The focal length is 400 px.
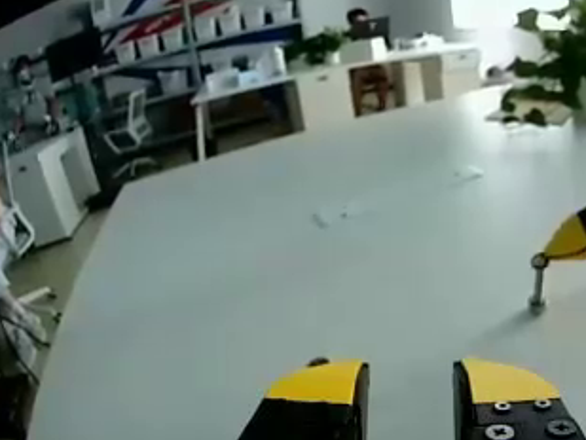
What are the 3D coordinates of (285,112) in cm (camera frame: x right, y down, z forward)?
(-11.9, -127.3, 473.3)

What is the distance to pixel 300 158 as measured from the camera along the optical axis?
0.96m

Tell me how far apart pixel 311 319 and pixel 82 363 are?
1.007ft

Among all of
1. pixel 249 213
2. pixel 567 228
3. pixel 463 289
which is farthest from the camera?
pixel 249 213

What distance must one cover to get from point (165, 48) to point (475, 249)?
18.144 feet

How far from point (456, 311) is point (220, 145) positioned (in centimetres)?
434.5

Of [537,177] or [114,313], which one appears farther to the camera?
[537,177]

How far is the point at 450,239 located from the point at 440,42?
3667mm

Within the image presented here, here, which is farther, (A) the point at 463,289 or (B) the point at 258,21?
(B) the point at 258,21

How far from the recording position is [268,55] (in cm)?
345.4

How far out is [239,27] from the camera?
5084 millimetres

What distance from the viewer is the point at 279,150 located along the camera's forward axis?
1065mm

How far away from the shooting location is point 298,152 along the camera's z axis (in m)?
1.00

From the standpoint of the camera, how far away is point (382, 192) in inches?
26.73

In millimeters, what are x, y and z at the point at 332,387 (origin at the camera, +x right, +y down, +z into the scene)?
(8, 43, 97)

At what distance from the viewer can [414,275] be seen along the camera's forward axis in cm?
44.8

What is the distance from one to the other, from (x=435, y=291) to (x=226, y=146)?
163.73 inches

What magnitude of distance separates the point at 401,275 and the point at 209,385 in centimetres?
25.0

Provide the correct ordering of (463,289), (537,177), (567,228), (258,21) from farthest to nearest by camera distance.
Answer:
(258,21) → (537,177) → (463,289) → (567,228)

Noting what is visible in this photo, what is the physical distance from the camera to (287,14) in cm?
517.2

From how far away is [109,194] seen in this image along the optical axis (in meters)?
3.90

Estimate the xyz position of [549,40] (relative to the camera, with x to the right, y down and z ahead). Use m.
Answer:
(0.594, -0.434, 0.747)

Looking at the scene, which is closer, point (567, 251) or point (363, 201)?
point (567, 251)
